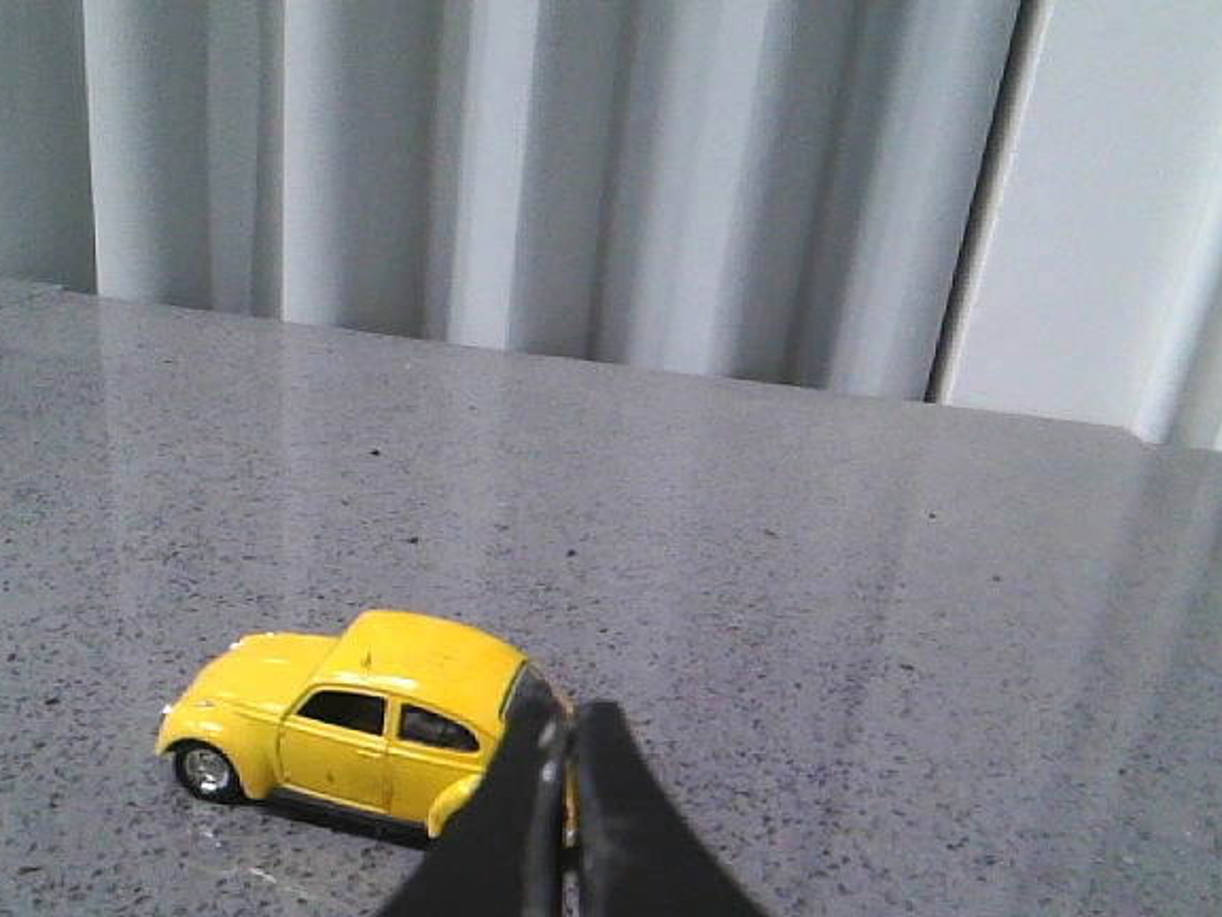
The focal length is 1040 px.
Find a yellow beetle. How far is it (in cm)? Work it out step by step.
Location: (376, 720)
Opposite edges: (327, 803), (358, 616)
Span in the image = √((358 − 327)² + (803 − 616)²) = 190 px
Actual span ≈ 4.3 cm
Distance = focal length × actual span ÷ span in the image = 1040 × 4.3 ÷ 190 = 23.5 cm
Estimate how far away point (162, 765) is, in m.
0.26
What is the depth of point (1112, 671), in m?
0.35
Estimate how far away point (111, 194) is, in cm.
66.2
